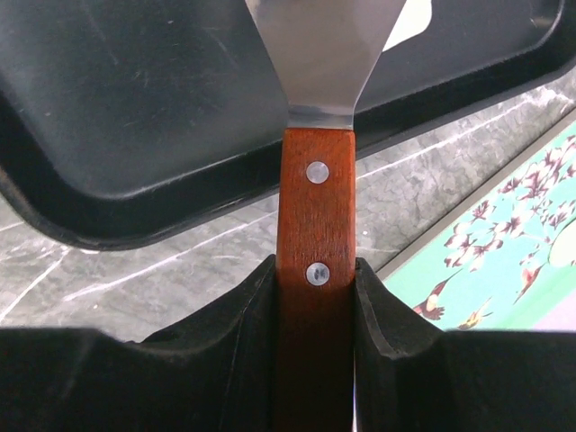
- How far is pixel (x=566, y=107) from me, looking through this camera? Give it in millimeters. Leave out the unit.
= 303
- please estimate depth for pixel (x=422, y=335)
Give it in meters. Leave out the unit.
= 0.073
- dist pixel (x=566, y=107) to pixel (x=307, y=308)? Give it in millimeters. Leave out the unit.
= 319
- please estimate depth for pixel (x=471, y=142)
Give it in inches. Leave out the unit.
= 10.9
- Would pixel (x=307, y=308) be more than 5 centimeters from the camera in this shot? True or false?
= True.
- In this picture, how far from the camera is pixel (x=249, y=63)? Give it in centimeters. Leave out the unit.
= 18.4
